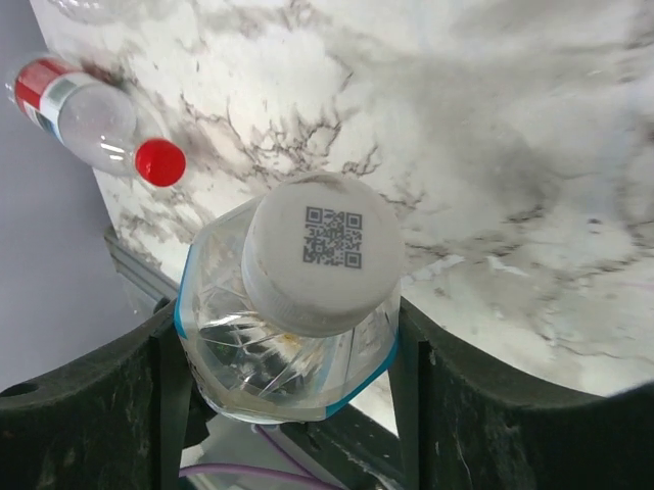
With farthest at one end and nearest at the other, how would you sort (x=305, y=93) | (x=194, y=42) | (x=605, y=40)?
(x=194, y=42) → (x=305, y=93) → (x=605, y=40)

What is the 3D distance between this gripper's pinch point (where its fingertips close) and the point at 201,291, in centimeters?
4.4

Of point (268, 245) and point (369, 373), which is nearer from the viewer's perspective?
point (268, 245)

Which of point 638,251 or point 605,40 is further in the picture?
point 638,251

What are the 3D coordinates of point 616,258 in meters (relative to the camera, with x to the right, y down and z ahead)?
(0.105, 0.005, 0.163)

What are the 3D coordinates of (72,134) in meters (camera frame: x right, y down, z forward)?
(-0.196, -0.085, 0.332)

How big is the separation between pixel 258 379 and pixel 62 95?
0.327 meters

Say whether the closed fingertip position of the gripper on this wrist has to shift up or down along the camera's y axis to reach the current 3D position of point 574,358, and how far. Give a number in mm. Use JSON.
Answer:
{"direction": "down", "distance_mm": 30}

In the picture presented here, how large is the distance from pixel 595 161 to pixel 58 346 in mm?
681

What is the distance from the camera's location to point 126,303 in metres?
0.669

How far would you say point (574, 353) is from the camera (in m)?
0.193

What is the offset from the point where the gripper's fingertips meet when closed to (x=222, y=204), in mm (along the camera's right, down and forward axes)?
(-70, -51, 194)

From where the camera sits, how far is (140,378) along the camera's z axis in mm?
90

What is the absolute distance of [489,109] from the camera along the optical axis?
170 millimetres

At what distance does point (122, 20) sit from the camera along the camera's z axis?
1.054 ft

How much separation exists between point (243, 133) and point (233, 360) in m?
0.204

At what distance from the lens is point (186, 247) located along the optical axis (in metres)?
0.430

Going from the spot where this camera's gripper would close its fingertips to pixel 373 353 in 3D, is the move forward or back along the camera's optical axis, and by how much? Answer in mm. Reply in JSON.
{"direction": "back", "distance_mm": 33}

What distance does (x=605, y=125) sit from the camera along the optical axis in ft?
0.482

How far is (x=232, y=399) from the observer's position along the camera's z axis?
10.9cm

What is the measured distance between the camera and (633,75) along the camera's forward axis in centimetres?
13.6

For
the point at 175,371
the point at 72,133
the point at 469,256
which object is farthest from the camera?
the point at 72,133

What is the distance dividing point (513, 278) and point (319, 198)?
0.451ft

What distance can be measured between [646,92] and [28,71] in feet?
1.419

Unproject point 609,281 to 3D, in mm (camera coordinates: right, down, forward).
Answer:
(106, 14, 169)

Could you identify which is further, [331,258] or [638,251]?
[638,251]

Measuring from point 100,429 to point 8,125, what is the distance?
21.24 inches
